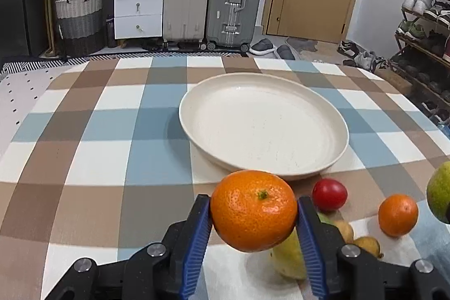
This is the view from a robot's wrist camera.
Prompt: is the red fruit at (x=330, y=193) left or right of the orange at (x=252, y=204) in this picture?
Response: right

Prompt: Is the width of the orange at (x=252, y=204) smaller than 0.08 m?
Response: yes

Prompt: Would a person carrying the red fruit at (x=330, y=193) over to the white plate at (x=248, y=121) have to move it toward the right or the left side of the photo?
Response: left

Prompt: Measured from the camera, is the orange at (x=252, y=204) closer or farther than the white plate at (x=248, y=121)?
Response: closer

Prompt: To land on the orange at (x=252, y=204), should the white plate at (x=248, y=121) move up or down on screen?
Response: down

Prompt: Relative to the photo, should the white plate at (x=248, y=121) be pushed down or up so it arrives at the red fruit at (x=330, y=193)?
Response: down

